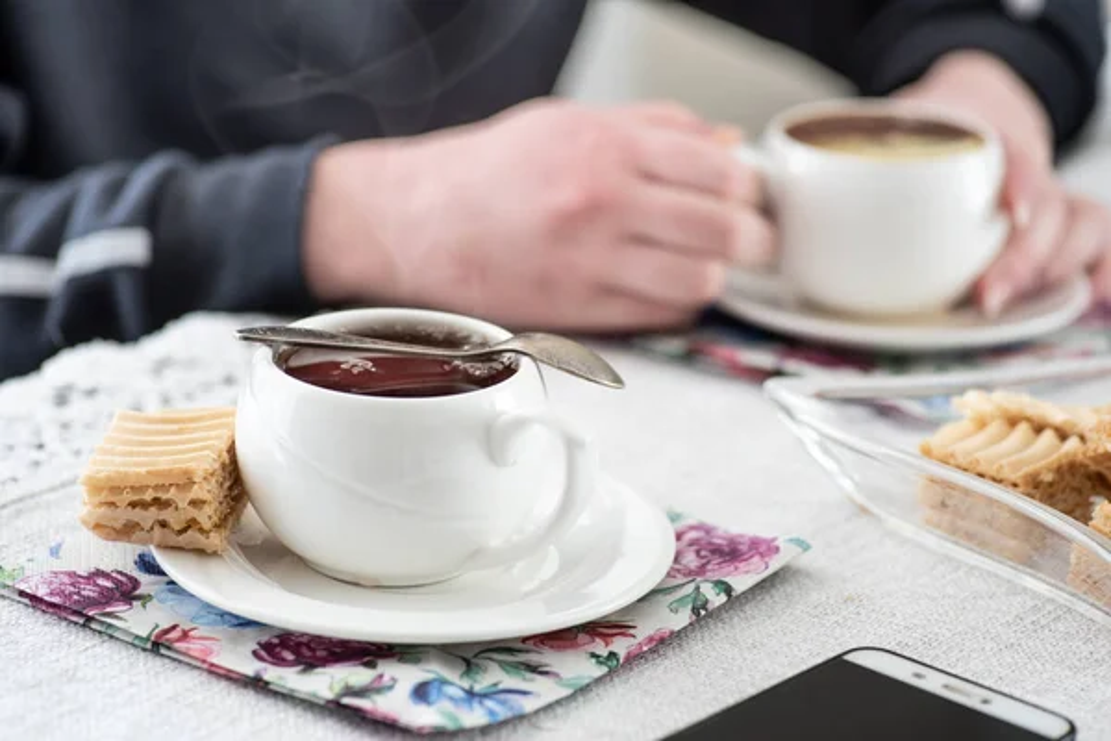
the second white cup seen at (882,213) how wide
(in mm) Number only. 89
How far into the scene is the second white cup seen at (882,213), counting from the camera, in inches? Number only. 36.2
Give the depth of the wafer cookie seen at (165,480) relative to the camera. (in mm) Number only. 651
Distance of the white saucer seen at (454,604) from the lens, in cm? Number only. 64.2
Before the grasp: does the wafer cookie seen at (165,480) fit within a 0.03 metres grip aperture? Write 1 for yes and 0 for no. 0
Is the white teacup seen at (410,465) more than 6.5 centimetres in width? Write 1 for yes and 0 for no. 1
